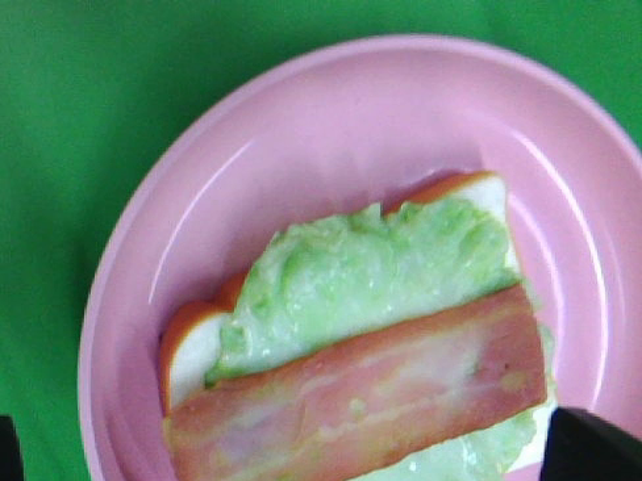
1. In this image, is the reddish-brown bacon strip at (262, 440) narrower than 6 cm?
yes
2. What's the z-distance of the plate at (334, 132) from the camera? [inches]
8.5
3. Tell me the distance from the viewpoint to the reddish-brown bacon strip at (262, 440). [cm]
20.2
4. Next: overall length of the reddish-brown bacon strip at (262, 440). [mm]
127
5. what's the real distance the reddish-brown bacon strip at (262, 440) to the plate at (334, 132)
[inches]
4.1
